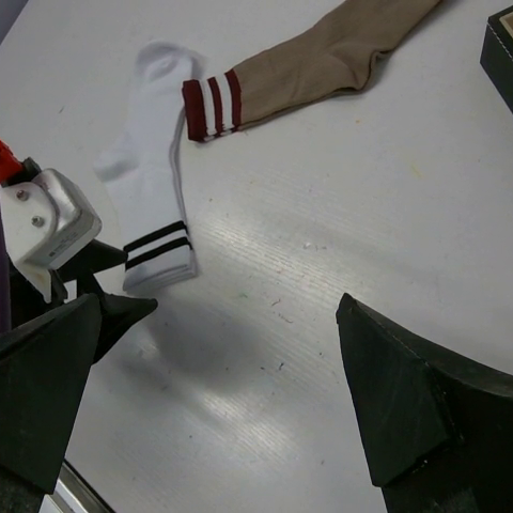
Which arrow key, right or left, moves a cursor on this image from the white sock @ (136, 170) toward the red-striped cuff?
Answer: right
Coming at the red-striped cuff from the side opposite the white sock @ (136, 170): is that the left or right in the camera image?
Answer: right
